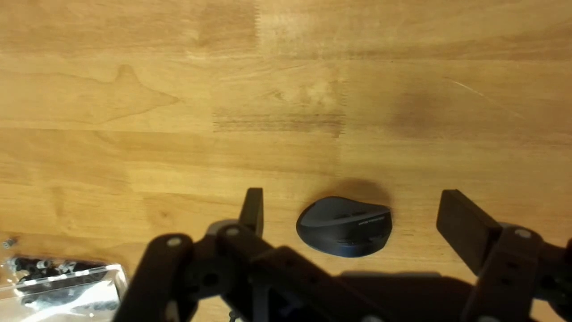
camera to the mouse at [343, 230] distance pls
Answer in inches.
The distance between the lens and the mouse at [343, 230] is 13.4 in.
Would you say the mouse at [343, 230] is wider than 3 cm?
yep
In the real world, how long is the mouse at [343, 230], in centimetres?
The maximum extent of the mouse at [343, 230] is roughly 10.1 cm.
